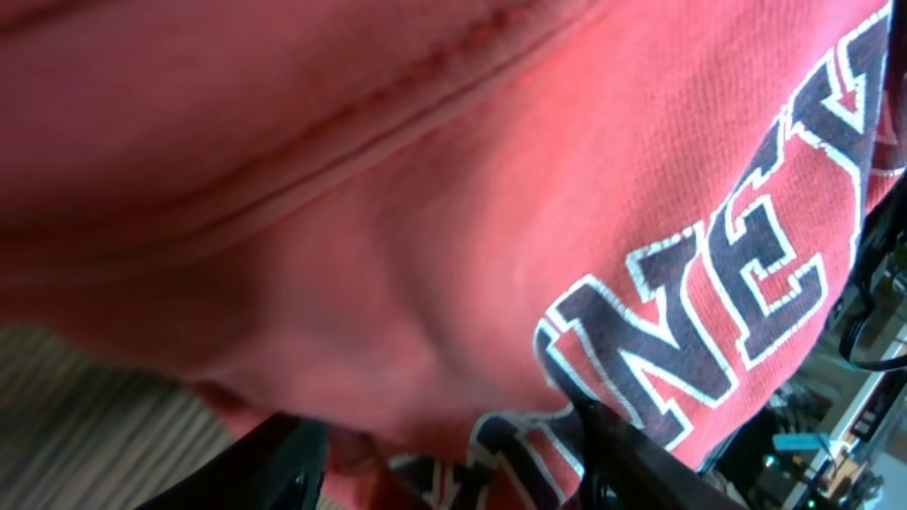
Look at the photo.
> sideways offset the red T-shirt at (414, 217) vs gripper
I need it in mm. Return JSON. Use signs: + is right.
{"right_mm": -6}
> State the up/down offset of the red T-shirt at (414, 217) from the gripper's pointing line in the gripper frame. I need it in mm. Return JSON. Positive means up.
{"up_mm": 43}
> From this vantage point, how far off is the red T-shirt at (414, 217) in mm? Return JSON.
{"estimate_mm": 81}
